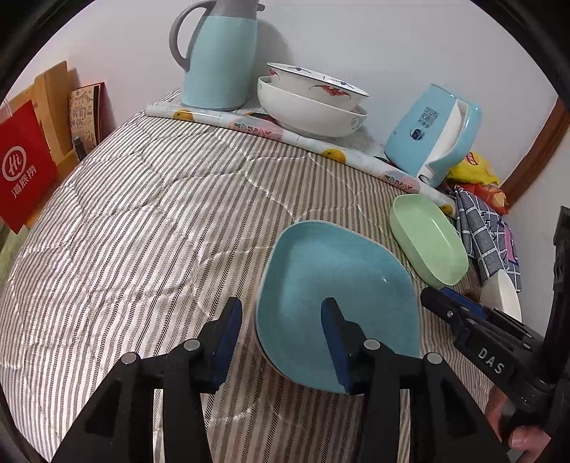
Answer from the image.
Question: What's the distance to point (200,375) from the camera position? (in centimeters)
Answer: 6.5 centimeters, roughly.

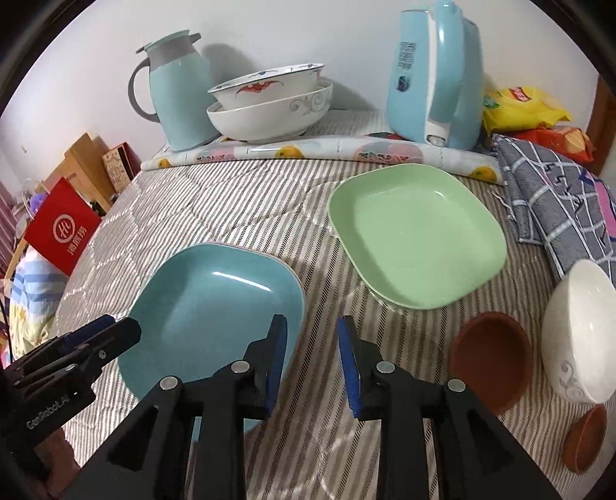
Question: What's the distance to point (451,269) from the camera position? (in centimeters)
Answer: 17.7 centimeters, roughly.

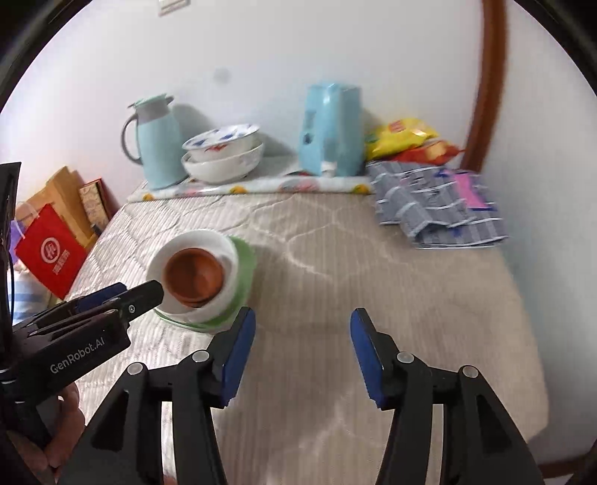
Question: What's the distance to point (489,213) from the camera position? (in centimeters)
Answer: 33.7 centimeters, roughly.

